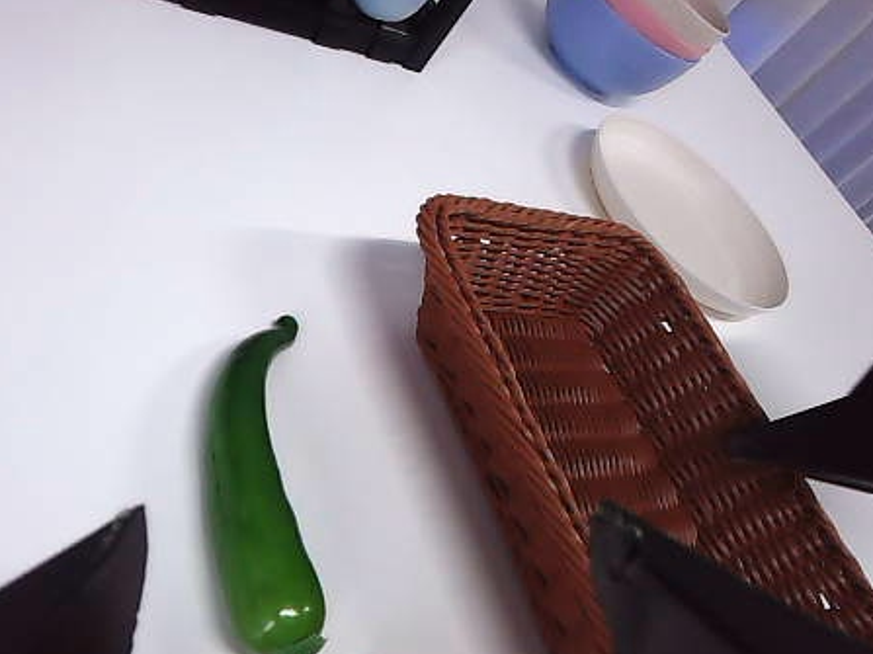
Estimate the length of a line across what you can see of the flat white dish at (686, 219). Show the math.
Physical size ~ 19.6 cm
Edge pixels: (595, 131), (779, 305)
Size in pixels = sqrt((779 - 595)**2 + (305 - 131)**2) = 253 px
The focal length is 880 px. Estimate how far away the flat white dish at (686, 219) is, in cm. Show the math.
Depth = focal length * physical size / size in pixels = 880 * 19.6 / 253 = 68.2 cm
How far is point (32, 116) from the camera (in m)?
0.407
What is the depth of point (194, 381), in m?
0.371
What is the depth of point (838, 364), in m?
0.753
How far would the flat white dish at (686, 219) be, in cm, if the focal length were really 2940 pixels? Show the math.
Depth = focal length * physical size / size in pixels = 2940 * 19.6 / 253 = 227.8 cm
